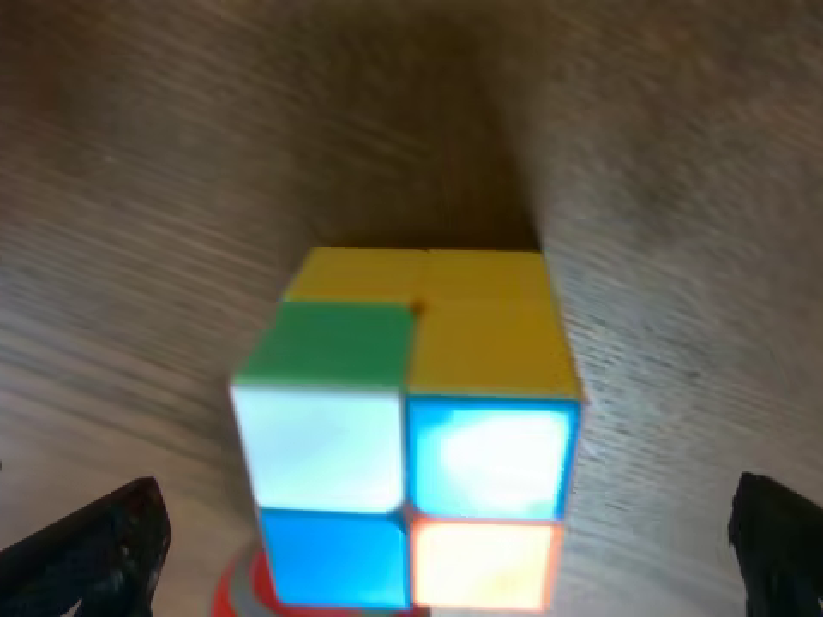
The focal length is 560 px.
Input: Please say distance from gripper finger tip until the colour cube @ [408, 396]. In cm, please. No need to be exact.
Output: 3
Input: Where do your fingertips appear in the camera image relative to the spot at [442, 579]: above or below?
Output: above
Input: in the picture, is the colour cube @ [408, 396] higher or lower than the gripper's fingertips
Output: higher
